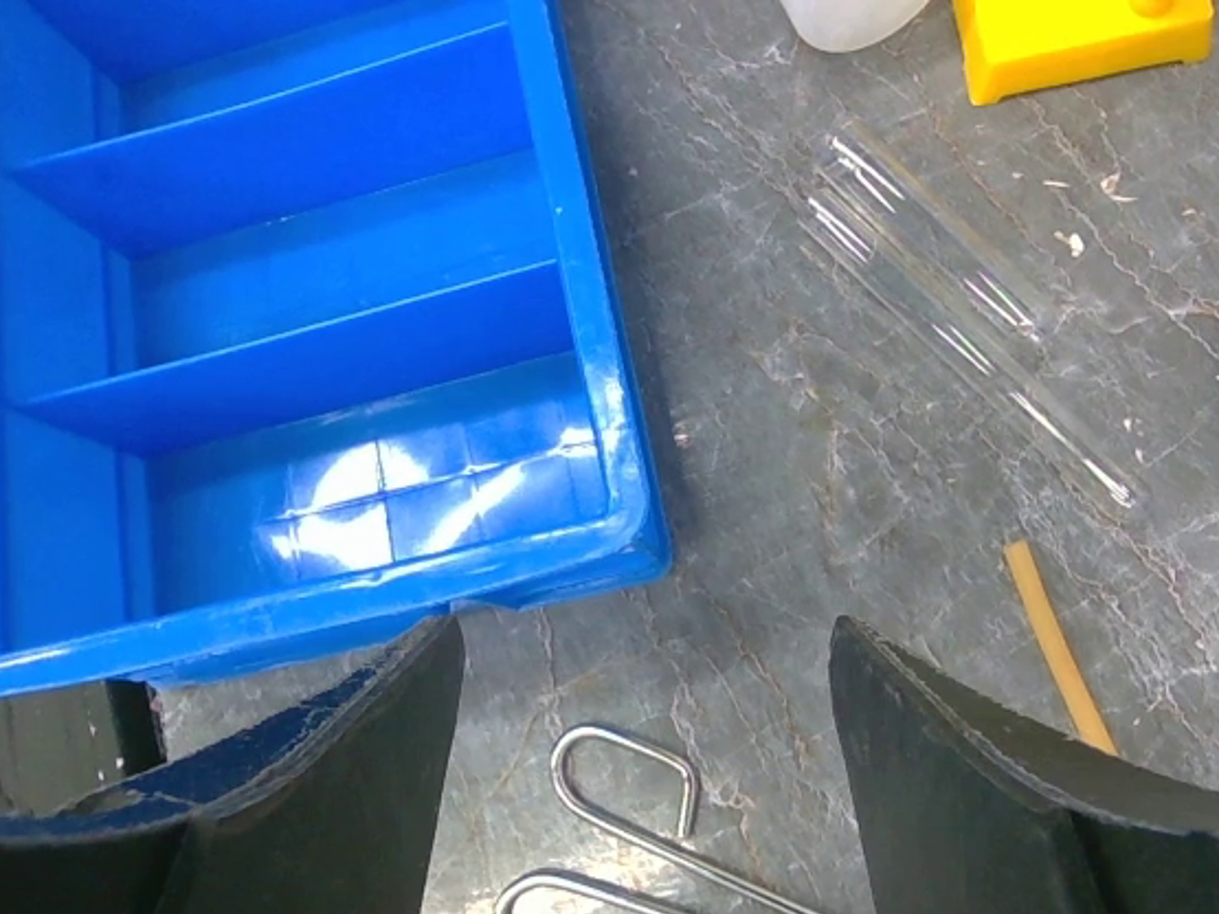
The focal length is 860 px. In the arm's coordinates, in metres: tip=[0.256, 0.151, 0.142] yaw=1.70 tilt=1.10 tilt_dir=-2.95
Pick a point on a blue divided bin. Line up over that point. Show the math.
Blue divided bin: pixel (295, 385)
Where the gripper would land: (695, 687)
Offset right in the picture ~ -0.129 m
Offset up in the picture ~ 0.097 m
Picture right, in the arm's axes = (cos(yaw), sin(yaw)) = (cos(1.70), sin(1.70)) = (-0.129, 0.992)
Picture up, in the arm's axes = (-sin(yaw), cos(yaw)) = (-0.992, -0.129)
Move = offset right * picture right + offset up * picture up = -0.129 * (-0.129, 0.992) + 0.097 * (-0.992, -0.129) = (-0.080, -0.140) m
New position = tip + move = (0.256, 0.151) + (-0.080, -0.140) = (0.176, 0.011) m
Distance to move = sqrt((-0.080)**2 + (-0.140)**2) = 0.161 m
Lined up already (within 0.02 m)? 0.161 >= 0.02, so no
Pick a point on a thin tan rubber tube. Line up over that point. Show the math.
Thin tan rubber tube: pixel (1077, 693)
Where the gripper would land: (695, 687)
Offset right in the picture ~ 0.114 m
Offset up in the picture ~ -0.004 m
Picture right, in the arm's axes = (cos(yaw), sin(yaw)) = (cos(1.70), sin(1.70)) = (-0.129, 0.992)
Picture up, in the arm's axes = (-sin(yaw), cos(yaw)) = (-0.992, -0.129)
Move = offset right * picture right + offset up * picture up = 0.114 * (-0.129, 0.992) + (-0.004) * (-0.992, -0.129) = (-0.011, 0.114) m
New position = tip + move = (0.256, 0.151) + (-0.011, 0.114) = (0.245, 0.265) m
Distance to move = sqrt((-0.011)**2 + 0.114**2) = 0.115 m
Lined up already (within 0.02 m)? 0.115 >= 0.02, so no
